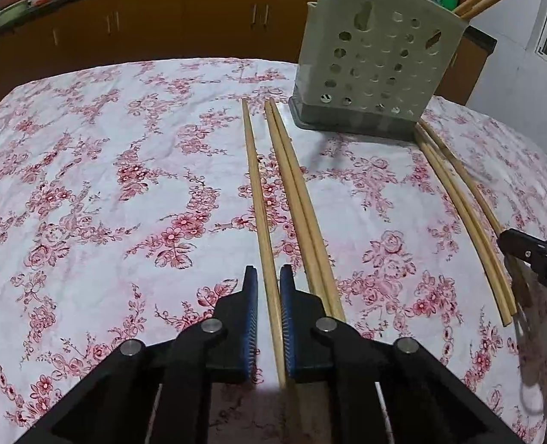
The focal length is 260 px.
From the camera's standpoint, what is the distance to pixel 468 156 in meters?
0.259

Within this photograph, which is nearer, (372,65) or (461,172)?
(372,65)

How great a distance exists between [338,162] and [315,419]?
0.176 m

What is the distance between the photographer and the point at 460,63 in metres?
1.180

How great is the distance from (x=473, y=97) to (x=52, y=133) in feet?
7.254

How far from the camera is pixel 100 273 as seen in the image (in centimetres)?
11.9

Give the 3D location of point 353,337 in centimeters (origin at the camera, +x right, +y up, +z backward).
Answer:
(2.5, -3.6, -7.4)

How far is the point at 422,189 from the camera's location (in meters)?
0.198

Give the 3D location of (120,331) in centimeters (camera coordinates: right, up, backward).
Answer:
(-7.3, -5.4, -10.5)

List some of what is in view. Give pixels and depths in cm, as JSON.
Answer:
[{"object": "single pale wooden chopstick", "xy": [258, 194], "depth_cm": 16.8}]

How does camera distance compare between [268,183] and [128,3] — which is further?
[128,3]

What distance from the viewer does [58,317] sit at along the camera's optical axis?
0.098 metres

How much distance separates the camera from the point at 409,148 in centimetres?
23.5

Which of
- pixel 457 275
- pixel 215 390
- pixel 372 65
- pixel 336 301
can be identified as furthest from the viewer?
pixel 372 65

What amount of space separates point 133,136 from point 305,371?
0.677 feet

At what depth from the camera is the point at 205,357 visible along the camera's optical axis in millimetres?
67

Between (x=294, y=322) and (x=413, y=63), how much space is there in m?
0.219

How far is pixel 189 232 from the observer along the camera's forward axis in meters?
0.144
